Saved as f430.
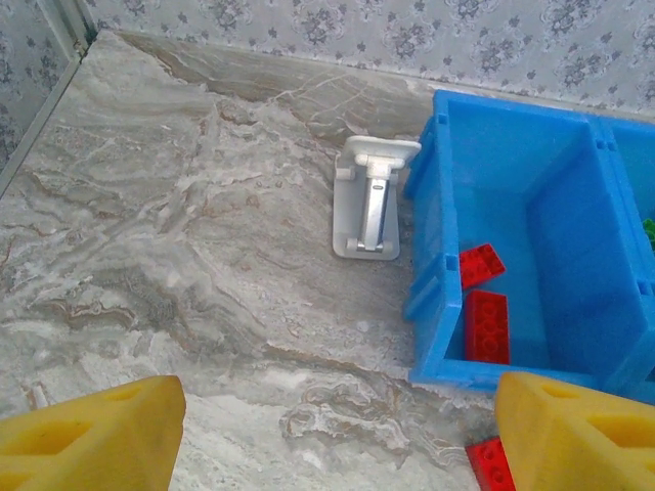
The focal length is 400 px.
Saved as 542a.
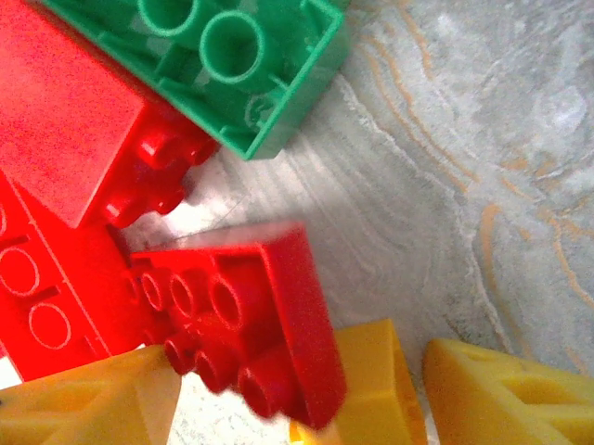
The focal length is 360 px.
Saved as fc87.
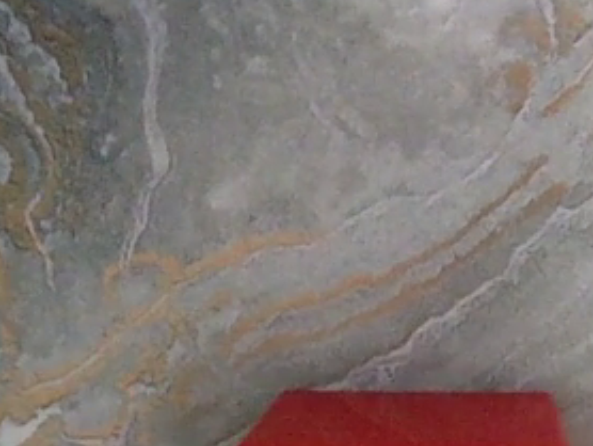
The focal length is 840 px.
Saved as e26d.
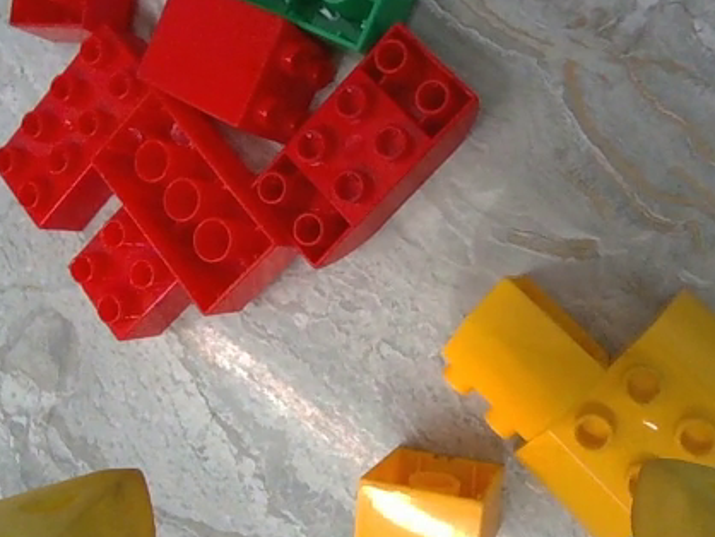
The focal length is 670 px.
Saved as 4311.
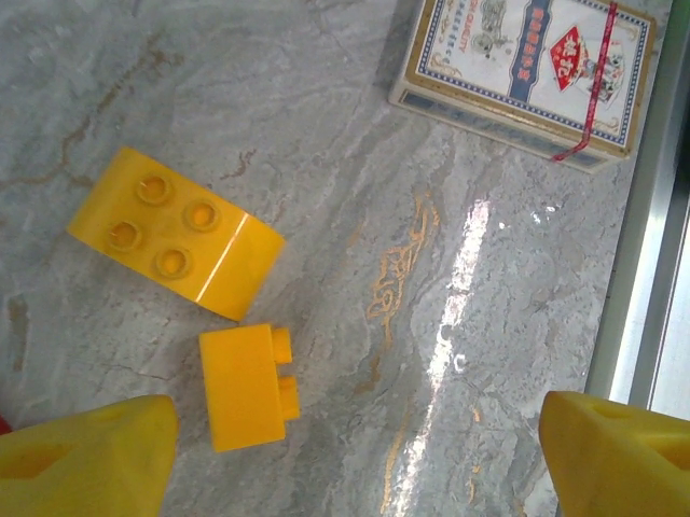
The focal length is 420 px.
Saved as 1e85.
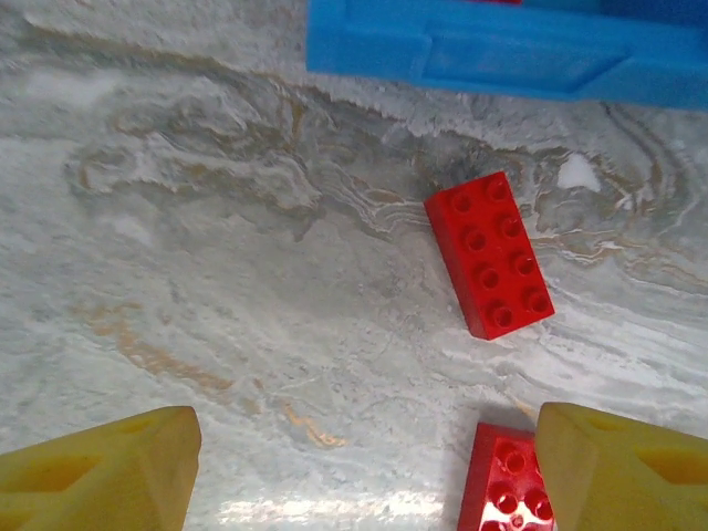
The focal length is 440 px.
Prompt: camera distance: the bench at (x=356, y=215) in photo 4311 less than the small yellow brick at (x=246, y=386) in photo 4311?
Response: no

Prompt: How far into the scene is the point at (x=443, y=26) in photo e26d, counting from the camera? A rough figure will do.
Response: Looks like 191 mm.

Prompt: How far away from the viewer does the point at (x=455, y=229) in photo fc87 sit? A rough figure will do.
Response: It's 92 mm away.

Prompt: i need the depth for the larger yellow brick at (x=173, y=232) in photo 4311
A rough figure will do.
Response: It's 125 mm away.

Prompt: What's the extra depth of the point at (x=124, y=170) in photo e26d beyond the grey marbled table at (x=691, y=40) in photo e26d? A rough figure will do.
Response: 41 mm more distance.

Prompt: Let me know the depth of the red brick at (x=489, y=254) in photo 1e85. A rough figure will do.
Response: Looks like 177 mm.

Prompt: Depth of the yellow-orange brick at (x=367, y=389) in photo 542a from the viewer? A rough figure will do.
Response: Depth: 67 mm.

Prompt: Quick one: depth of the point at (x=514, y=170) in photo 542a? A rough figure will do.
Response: It's roughly 82 mm from the lens.

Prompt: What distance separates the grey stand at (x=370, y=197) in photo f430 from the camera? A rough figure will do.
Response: Estimated at 362 mm.

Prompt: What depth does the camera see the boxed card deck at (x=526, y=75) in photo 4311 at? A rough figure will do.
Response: That's 151 mm.

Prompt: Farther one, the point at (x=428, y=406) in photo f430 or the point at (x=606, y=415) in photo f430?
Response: That's the point at (x=428, y=406) in photo f430.

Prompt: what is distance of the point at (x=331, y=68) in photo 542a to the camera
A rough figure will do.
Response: Somewhere near 79 mm.

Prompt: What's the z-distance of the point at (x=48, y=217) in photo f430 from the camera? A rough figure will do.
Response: Maybe 378 mm.

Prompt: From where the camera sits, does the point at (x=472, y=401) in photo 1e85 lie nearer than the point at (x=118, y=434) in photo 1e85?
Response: no

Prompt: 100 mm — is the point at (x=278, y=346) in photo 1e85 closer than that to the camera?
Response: no

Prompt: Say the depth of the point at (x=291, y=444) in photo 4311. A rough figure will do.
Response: The camera is 143 mm from the point at (x=291, y=444) in photo 4311.

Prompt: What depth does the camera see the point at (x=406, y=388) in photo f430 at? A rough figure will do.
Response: Its depth is about 343 mm.

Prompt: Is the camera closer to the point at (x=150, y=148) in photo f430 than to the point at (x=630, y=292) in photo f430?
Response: no

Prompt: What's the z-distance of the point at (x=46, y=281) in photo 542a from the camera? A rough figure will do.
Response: It's 91 mm away.

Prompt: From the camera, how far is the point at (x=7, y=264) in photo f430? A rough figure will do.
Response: Approximately 353 mm.

